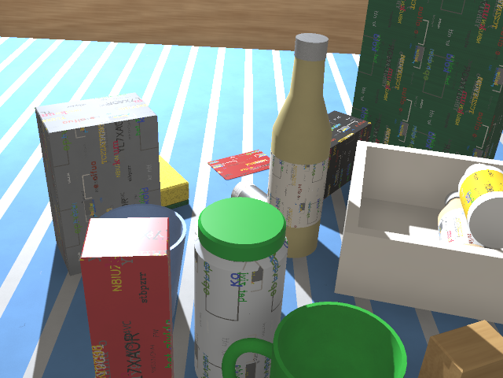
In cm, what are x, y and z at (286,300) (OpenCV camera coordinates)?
(3.4, 10.9, 55.7)

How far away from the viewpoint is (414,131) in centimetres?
74.9

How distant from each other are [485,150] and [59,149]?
0.500 metres

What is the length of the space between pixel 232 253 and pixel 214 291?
0.124 feet

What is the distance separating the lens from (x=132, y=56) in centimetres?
115.0

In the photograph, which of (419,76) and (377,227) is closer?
(377,227)

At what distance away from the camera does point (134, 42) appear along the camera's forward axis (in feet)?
4.008

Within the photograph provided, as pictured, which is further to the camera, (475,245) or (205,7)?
(205,7)

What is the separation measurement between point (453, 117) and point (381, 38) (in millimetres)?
137

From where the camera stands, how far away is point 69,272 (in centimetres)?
56.8

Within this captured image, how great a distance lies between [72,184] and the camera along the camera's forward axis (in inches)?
20.59

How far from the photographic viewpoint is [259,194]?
66.0 cm

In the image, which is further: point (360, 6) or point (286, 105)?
point (360, 6)

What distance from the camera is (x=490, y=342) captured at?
1.449 ft

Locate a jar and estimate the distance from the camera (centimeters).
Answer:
[237, 283], 38.9 centimeters

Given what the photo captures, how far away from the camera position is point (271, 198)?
1.947 feet

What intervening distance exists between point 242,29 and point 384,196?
0.630 meters

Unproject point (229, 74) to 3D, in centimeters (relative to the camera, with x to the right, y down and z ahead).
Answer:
(-4.3, -21.9, 108.8)
